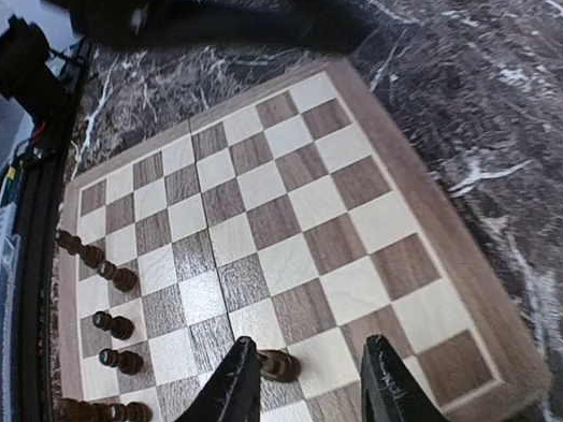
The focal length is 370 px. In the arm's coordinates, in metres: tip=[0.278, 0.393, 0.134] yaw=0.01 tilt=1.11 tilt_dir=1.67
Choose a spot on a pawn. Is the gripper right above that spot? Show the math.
Pawn: at (129, 363)
Going straight down, the gripper lands at: (345, 377)
Offset right in the picture ≈ -0.128 m
Offset up in the picture ≈ 0.001 m
Picture right, in the arm's axes = (cos(yaw), sin(yaw)) = (cos(0.01), sin(0.01)) = (1.000, 0.010)
Picture up, in the arm's axes = (-sin(yaw), cos(yaw)) = (-0.010, 1.000)
Move = offset right × picture right + offset up × picture up = -0.128 × (1.000, 0.010) + 0.001 × (-0.010, 1.000) = (-0.128, 0.000) m
New position = tip + move = (0.278, 0.393) + (-0.128, 0.000) = (0.150, 0.393) m
Length of the move = √((-0.128)² + 0.000²) = 0.128 m
Lined up (within 0.02 m)? 0.128 ≥ 0.02, so no
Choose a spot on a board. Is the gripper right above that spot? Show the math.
Board: at (282, 219)
Going straight down, the gripper lands at: (345, 377)
Offset right in the picture ≈ -0.035 m
Offset up in the picture ≈ 0.095 m
Picture right, in the arm's axes = (cos(yaw), sin(yaw)) = (cos(0.01), sin(0.01)) = (1.000, 0.010)
Picture up, in the arm's axes = (-sin(yaw), cos(yaw)) = (-0.010, 1.000)
Move = offset right × picture right + offset up × picture up = -0.035 × (1.000, 0.010) + 0.095 × (-0.010, 1.000) = (-0.036, 0.095) m
New position = tip + move = (0.278, 0.393) + (-0.036, 0.095) = (0.242, 0.488) m
Length of the move = √((-0.036)² + 0.095²) = 0.102 m
Lined up (within 0.02 m)? 0.102 ≥ 0.02, so no
